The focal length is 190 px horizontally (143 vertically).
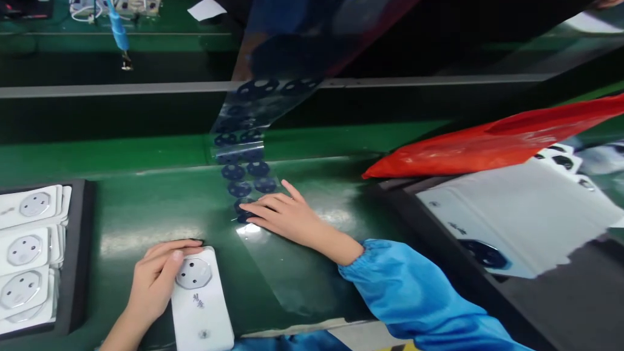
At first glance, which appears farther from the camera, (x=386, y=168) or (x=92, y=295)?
(x=386, y=168)

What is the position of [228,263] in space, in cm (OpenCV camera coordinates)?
(-13.4, 20.1, 30.6)

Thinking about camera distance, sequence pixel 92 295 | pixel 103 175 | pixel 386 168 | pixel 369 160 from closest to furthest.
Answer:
pixel 92 295, pixel 103 175, pixel 386 168, pixel 369 160

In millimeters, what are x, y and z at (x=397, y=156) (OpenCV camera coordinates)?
(130, -42, 424)

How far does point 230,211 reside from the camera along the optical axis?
343 mm

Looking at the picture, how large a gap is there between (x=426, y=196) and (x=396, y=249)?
149 mm

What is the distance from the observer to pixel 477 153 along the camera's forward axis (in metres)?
0.47

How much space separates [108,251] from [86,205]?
113 mm

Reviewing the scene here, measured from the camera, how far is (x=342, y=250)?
1.137 ft

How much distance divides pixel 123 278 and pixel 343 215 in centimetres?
43.8

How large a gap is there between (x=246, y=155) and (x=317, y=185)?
17.9cm

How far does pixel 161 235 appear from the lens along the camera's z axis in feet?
0.89

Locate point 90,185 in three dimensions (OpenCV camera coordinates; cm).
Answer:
(-38.1, 2.4, 22.3)

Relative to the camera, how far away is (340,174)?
1.687 ft

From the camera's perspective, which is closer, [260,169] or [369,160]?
[260,169]

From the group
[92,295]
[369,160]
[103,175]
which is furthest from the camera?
[369,160]

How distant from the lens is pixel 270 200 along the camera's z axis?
34.3cm

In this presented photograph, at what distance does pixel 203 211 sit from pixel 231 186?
90mm

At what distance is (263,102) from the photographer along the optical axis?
25.4 centimetres

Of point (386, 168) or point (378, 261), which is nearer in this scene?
point (378, 261)

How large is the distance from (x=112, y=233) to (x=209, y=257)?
0.19 metres

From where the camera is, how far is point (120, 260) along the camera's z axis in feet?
0.73

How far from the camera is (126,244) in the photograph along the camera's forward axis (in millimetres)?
235
